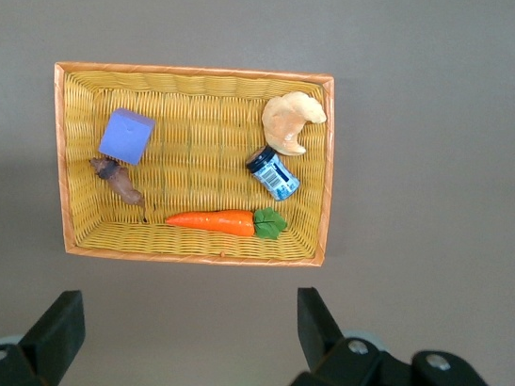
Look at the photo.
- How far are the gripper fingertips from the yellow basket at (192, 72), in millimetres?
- About 389 millimetres from the yellow basket at (192, 72).
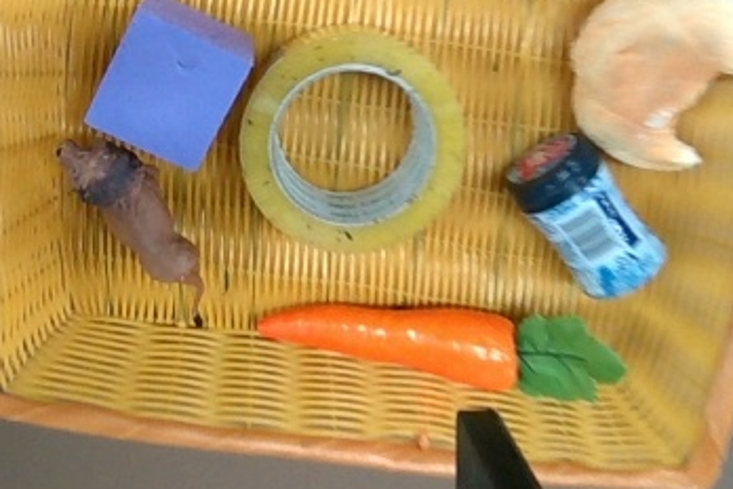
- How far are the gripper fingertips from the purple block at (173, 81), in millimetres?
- About 233 millimetres from the purple block at (173, 81).
